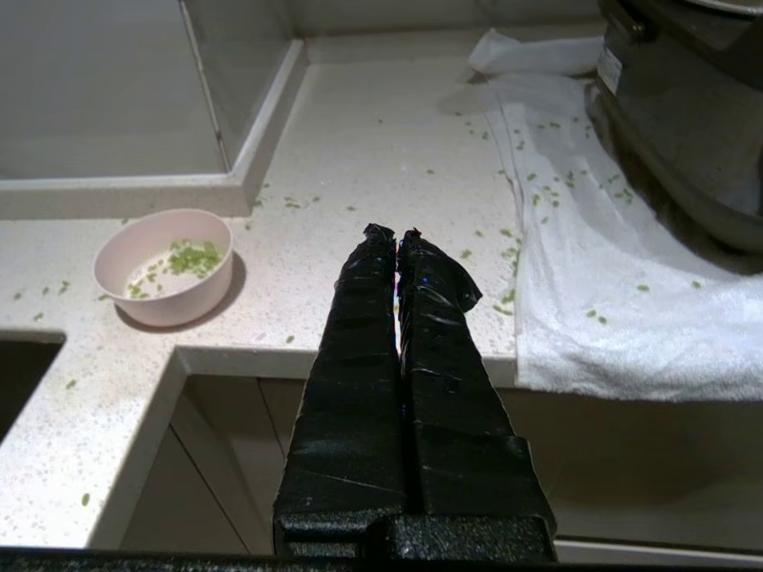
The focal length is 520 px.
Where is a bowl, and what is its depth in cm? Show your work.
Pixel: (158, 257)
Opposite edges: (94, 268), (232, 268)
Span in the image = 232 − 94 = 138 px
Actual span ≈ 11.8 cm
Depth = focal length × actual span ÷ span in the image = 520 × 11.8 ÷ 138 = 44.5 cm
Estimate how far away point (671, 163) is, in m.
0.434
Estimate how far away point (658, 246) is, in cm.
44.8
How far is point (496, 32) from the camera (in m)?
0.760
